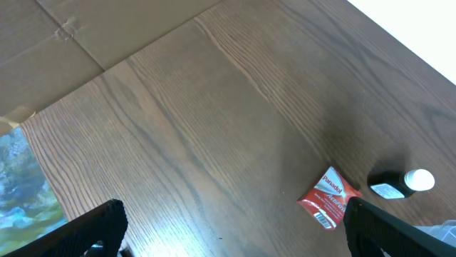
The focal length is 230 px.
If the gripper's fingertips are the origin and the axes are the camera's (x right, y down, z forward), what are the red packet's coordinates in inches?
(6.5, 3.5, 11.8)
